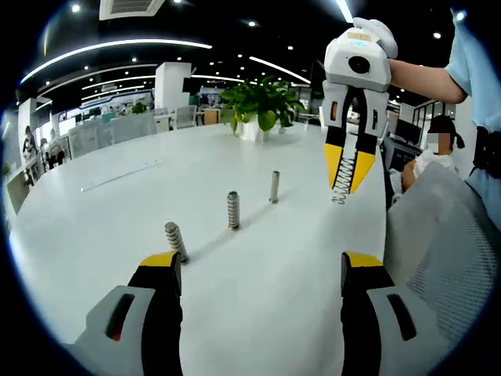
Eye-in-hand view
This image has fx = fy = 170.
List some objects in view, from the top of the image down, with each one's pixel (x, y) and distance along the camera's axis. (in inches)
- green potted plant: [257, 107]; 23.6 in
- green potted plant: [139, 107]; 87.0 in
- gray mesh chair: [185, 117]; 107.7 in
- metal screw: [273, 199]; 11.7 in

